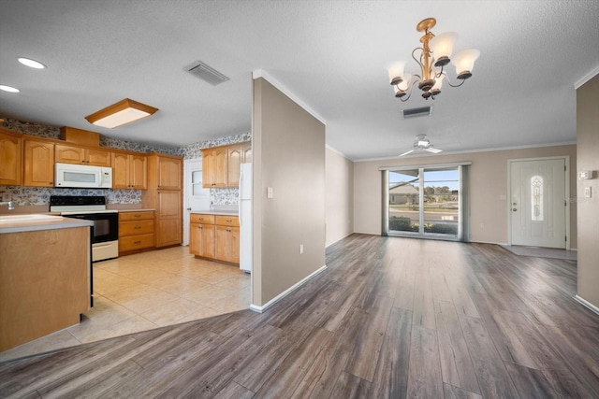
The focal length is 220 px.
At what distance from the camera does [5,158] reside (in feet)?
11.0

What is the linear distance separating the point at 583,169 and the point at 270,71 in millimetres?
3621

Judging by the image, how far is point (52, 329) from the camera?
1.95 m

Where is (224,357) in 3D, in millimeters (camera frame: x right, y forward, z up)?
(-573, 1672, -1203)

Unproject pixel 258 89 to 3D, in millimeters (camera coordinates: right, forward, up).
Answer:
(-428, 2312, 1162)

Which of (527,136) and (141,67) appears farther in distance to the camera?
(527,136)

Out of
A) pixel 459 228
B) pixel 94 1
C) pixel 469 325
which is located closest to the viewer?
pixel 94 1

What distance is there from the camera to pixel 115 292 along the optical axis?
9.21 ft

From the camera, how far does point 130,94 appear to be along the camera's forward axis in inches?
111

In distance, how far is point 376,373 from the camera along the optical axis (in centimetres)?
151

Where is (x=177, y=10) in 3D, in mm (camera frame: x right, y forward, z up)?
(-850, 1530, 1316)

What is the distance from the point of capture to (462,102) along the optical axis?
3.00m

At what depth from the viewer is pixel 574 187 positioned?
16.5 ft

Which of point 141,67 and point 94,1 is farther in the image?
point 141,67

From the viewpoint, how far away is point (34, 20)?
63.7 inches

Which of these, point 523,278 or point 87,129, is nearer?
point 523,278

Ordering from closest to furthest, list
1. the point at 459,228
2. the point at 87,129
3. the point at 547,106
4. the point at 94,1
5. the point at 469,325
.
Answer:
1. the point at 94,1
2. the point at 469,325
3. the point at 547,106
4. the point at 87,129
5. the point at 459,228

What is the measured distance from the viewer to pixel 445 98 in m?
2.91

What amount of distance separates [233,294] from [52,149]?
4190 millimetres

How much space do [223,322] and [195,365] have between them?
554mm

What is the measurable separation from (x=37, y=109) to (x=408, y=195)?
26.8 ft

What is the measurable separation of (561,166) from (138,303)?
28.4 feet

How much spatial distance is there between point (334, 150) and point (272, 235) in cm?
403
